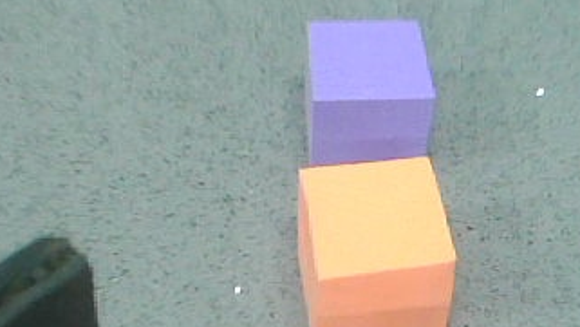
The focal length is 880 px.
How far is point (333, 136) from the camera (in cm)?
44.6
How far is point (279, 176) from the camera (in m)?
0.464
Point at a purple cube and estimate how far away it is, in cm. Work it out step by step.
Location: (371, 93)
Edges: (308, 92), (434, 92)
Apparent span = 434 - 308 = 126 px
Actual span: about 6.2 cm
Distance = focal length * actual span / apparent span = 880 * 6.2 / 126 = 43.3 cm
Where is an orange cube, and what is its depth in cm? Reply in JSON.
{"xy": [374, 244], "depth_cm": 36.1}
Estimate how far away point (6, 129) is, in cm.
47.2
